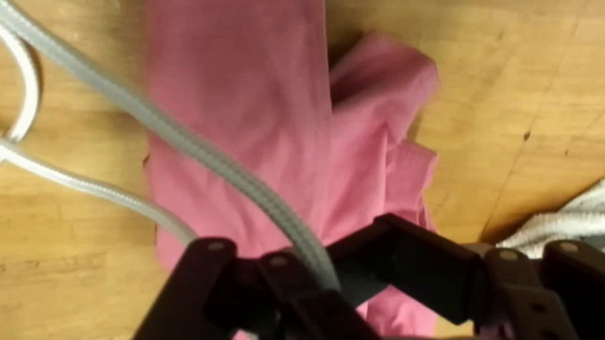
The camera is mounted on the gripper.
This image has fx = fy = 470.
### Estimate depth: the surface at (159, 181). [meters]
0.239 meters from the camera.

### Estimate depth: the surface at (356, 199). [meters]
0.254 meters from the camera.

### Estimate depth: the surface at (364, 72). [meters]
0.233 meters from the camera.

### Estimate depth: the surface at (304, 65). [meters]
0.211 meters from the camera.

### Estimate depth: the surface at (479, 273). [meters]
0.120 meters from the camera.

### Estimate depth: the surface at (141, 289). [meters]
0.291 meters from the camera.

